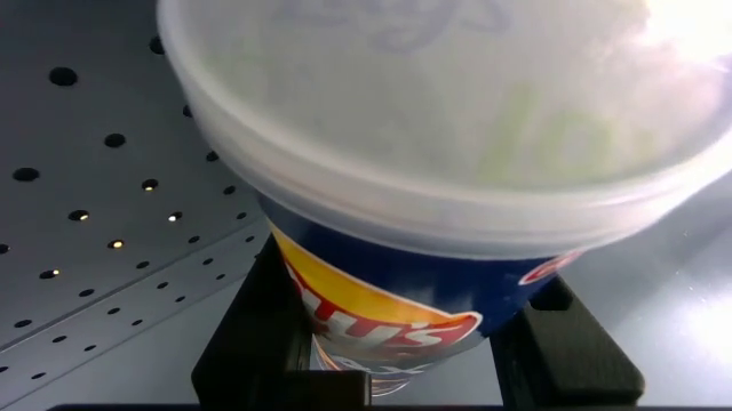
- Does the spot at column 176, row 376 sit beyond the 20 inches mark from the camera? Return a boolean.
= false
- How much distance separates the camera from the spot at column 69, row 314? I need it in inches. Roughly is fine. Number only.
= 7
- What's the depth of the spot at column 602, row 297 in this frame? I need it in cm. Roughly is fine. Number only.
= 24
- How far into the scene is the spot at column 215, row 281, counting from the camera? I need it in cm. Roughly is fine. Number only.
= 23
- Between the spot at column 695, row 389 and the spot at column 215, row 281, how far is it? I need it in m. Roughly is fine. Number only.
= 0.28
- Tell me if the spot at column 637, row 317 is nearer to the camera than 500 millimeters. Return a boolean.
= true
